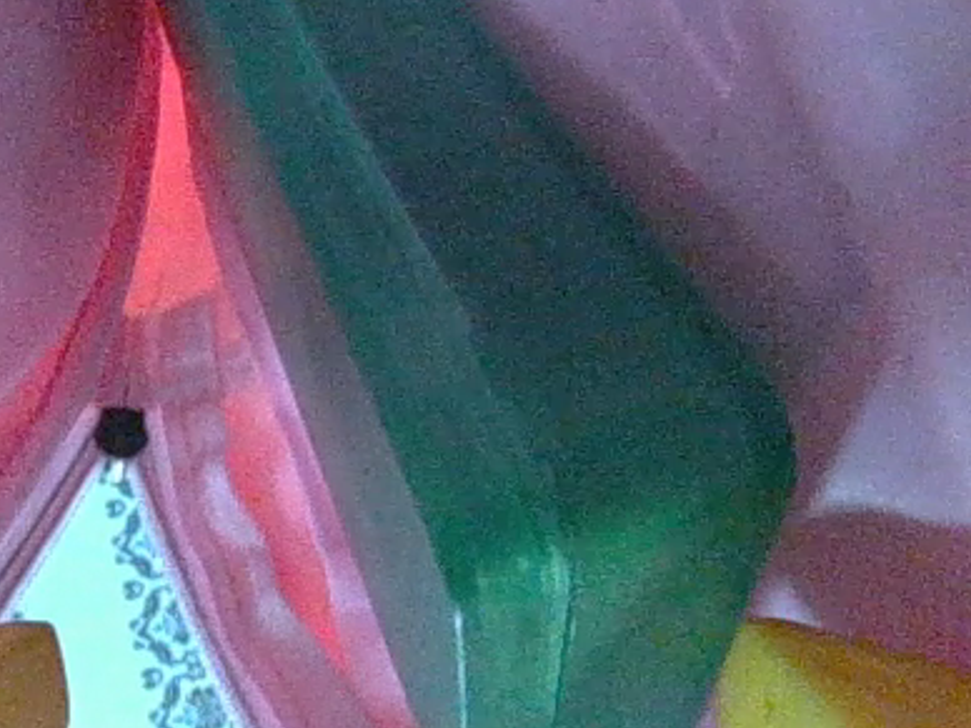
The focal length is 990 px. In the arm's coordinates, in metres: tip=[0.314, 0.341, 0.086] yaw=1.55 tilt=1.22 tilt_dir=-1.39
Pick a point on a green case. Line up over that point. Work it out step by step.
Green case: at (436, 313)
Spot straight below the gripper: (756, 546)
Error right in the image ≈ -0.010 m
Error up in the image ≈ 0.033 m
Image right, in the arm's axes = (cos(yaw), sin(yaw)) = (cos(1.55), sin(1.55)) = (0.021, 1.000)
Image up, in the arm's axes = (-sin(yaw), cos(yaw)) = (-1.000, 0.021)
Move = error right · image right + error up · image up = -0.010 · (0.021, 1.000) + 0.033 · (-1.000, 0.021) = (-0.033, -0.009) m
Goal = tip + move = (0.314, 0.341) + (-0.033, -0.009) = (0.281, 0.332) m
Length of the move = √((-0.033)² + (-0.009)²) = 0.034 m
Lined up before moving (within 0.02 m)? 0.034 ≥ 0.02, so no
